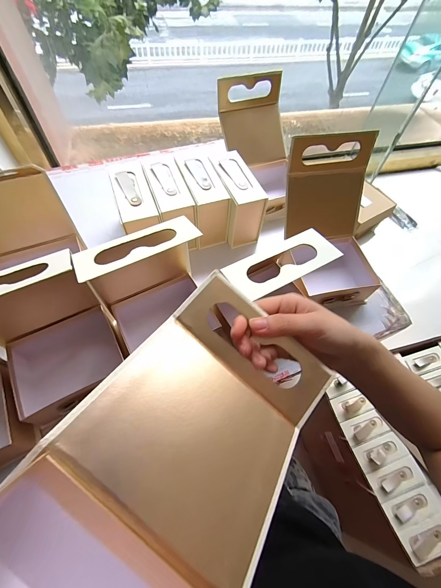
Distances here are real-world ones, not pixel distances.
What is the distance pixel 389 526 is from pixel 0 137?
183.3 cm

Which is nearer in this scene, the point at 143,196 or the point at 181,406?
the point at 181,406

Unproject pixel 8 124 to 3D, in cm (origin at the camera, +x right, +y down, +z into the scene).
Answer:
(-90.4, -72.3, 113.0)

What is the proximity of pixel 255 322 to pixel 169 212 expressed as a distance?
28.8cm

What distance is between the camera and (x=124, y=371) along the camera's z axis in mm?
180

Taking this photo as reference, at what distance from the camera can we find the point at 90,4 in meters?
1.845

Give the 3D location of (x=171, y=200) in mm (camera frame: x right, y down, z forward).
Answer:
(-81, -155, 441)

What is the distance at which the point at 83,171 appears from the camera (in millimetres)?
627

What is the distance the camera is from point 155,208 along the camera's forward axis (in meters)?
0.432

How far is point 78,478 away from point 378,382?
0.274 meters

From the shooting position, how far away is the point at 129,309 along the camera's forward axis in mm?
423

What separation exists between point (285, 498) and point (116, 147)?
6.074 feet

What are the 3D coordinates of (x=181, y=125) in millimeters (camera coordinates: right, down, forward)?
(-266, -1141, 1804)

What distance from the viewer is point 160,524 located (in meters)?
0.154

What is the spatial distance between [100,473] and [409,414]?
30.7 centimetres

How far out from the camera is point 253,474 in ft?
0.595

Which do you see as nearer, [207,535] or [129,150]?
[207,535]

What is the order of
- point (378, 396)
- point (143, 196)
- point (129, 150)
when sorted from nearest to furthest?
point (378, 396) → point (143, 196) → point (129, 150)

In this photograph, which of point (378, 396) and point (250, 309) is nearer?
point (250, 309)

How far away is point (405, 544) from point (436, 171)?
2577mm

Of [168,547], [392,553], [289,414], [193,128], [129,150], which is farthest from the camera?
[193,128]

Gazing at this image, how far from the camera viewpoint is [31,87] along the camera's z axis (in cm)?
112.9

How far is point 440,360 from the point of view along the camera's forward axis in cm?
83.7
